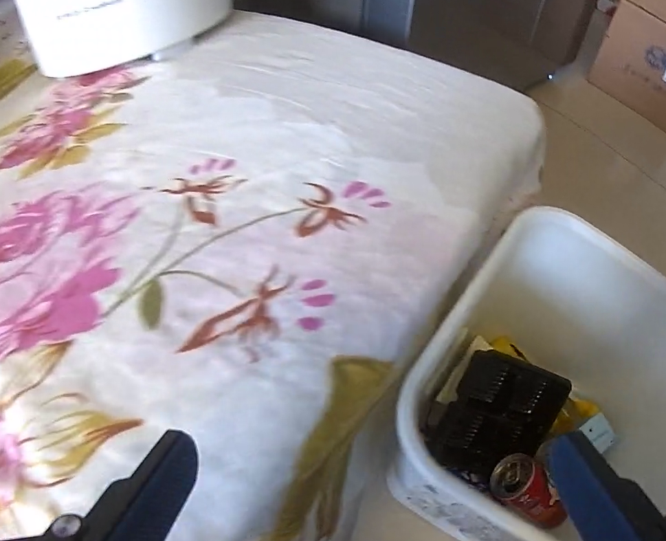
**Which is at less depth: pixel x=73, y=498 or pixel x=431, y=266?**
Pixel x=73, y=498.

**camera to pixel x=159, y=254 distance pls
(in centimetres) No need to be exact.**
About 19 centimeters.

**Does pixel x=130, y=16 fall at a range of less than 20 centimeters from the camera? Write 1 for yes and 0 for no.**
0

**Say the depth of pixel x=145, y=207. (in centimetres) No need to be exact.**
About 21 centimeters.

**I'm trying to tell which is farther from the camera, pixel x=133, y=392 or pixel x=407, y=394.**
Pixel x=407, y=394.

